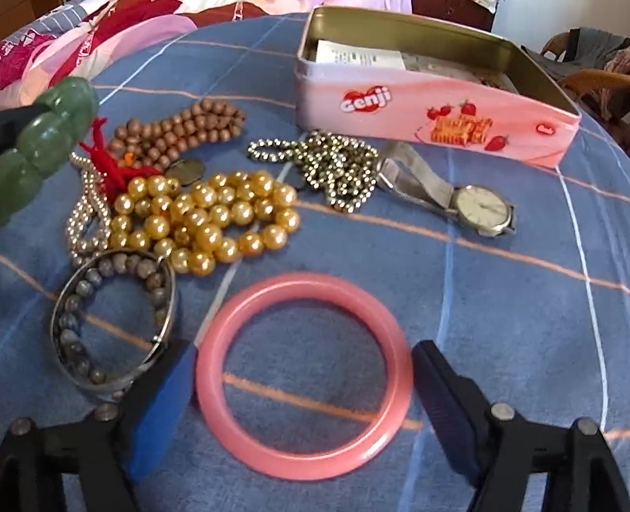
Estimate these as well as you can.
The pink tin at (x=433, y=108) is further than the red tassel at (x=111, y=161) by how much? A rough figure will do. 3 cm
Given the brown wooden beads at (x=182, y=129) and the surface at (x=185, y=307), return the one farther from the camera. the brown wooden beads at (x=182, y=129)
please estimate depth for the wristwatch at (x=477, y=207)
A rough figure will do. 15 cm
